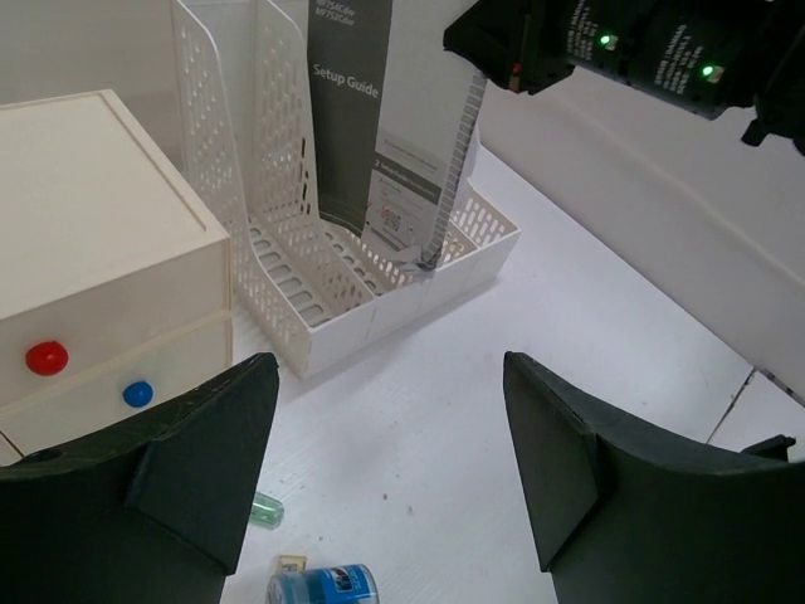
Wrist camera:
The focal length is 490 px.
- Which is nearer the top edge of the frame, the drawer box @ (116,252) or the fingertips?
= the drawer box @ (116,252)
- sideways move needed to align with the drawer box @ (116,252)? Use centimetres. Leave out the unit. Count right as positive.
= -15.8
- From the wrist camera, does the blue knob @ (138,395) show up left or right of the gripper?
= left
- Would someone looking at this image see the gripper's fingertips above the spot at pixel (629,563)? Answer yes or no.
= yes
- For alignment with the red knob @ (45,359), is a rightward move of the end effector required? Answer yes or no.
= no
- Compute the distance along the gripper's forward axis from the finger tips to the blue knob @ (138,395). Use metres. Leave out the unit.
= 0.090
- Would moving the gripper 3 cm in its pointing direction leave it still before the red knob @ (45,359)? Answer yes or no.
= yes
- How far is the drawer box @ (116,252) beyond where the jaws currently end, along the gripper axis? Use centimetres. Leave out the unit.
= 11.8
